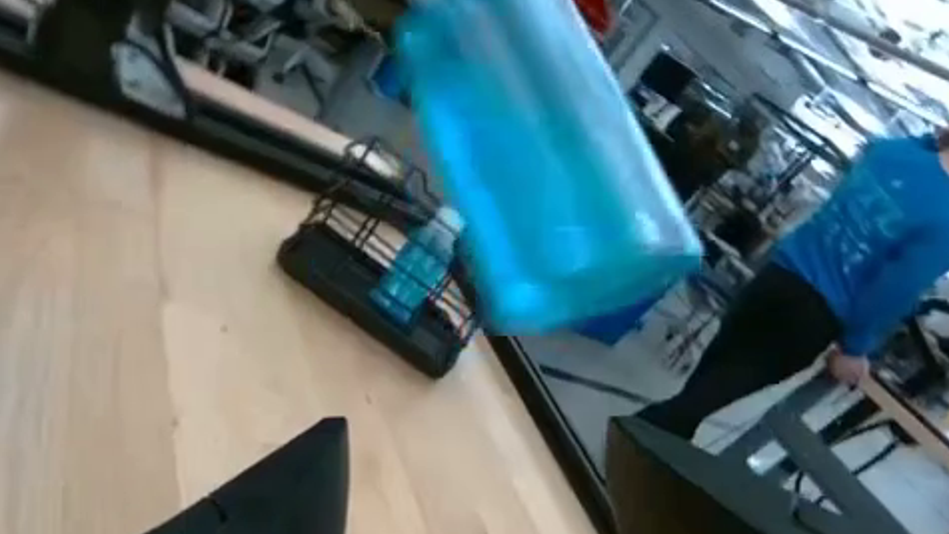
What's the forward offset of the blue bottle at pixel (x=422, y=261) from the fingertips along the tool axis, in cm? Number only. 35.8
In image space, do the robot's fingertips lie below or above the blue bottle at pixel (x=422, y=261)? below
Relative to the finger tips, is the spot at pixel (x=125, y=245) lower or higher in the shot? higher
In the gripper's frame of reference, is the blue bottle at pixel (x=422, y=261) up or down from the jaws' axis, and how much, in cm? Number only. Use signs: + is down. 6.1
